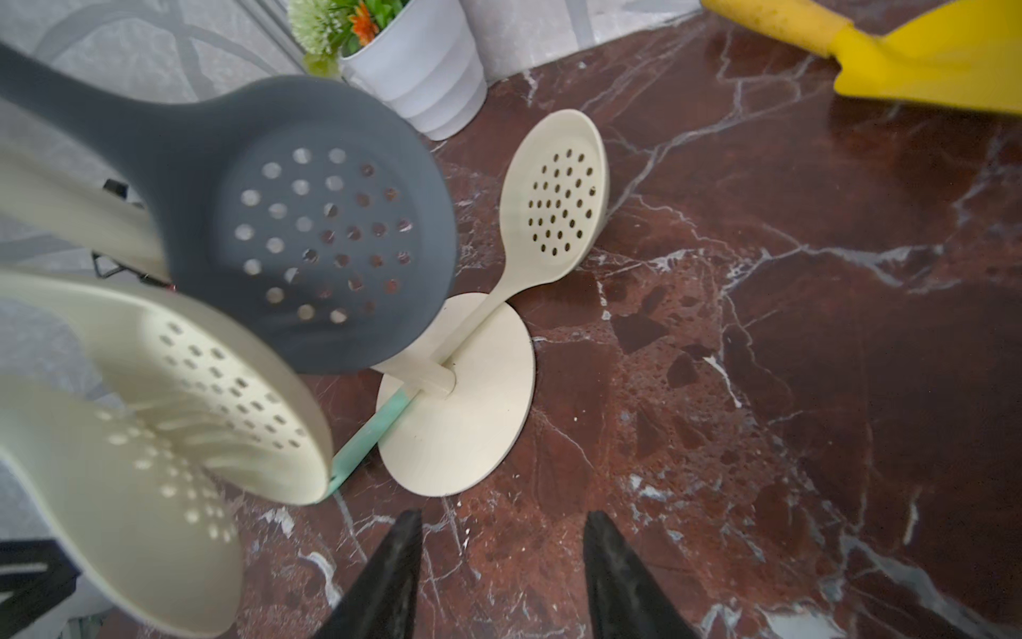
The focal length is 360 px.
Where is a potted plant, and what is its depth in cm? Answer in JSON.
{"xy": [402, 47], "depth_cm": 32.7}
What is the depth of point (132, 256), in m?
0.124
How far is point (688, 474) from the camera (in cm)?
16.7
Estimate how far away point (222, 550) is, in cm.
14.4
